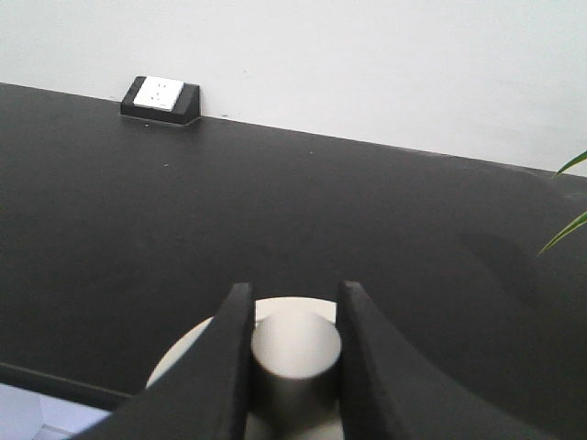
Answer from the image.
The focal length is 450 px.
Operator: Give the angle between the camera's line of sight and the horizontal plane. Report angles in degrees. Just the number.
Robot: 28
